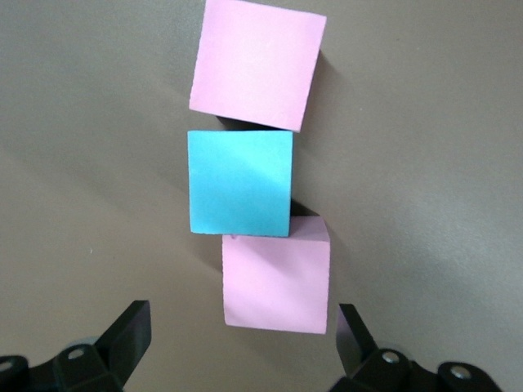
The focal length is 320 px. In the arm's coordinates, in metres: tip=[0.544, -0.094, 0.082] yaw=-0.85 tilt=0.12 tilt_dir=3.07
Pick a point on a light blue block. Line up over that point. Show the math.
Light blue block: at (240, 182)
Where the gripper would land: (251, 293)
Offset right in the picture ≈ -0.004 m
Offset up in the picture ≈ 0.068 m
Picture right, in the arm's axes = (cos(yaw), sin(yaw)) = (cos(-0.85), sin(-0.85)) = (0.660, -0.751)
Picture up, in the arm's axes = (-sin(yaw), cos(yaw)) = (0.751, 0.660)
Move = offset right · picture right + offset up · picture up = -0.004 · (0.660, -0.751) + 0.068 · (0.751, 0.660) = (0.048, 0.048) m
New position = tip + move = (0.544, -0.094) + (0.048, 0.048) = (0.592, -0.046) m
Length of the move = √(0.048² + 0.048²) = 0.068 m
Already lined up (within 0.02 m)? 0.068 ≥ 0.02, so no
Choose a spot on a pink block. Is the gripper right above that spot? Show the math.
Pink block: at (276, 274)
Where the gripper would land: (251, 293)
Offset right in the picture ≈ 0.015 m
Offset up in the picture ≈ 0.012 m
Picture right, in the arm's axes = (cos(yaw), sin(yaw)) = (cos(-0.85), sin(-0.85)) = (0.660, -0.751)
Picture up, in the arm's axes = (-sin(yaw), cos(yaw)) = (0.751, 0.660)
Move = offset right · picture right + offset up · picture up = 0.015 · (0.660, -0.751) + 0.012 · (0.751, 0.660) = (0.019, -0.003) m
New position = tip + move = (0.544, -0.094) + (0.019, -0.003) = (0.563, -0.097) m
Length of the move = √(0.019² + (-0.003)²) = 0.019 m
Lined up (within 0.02 m)? 0.019 < 0.02, so yes
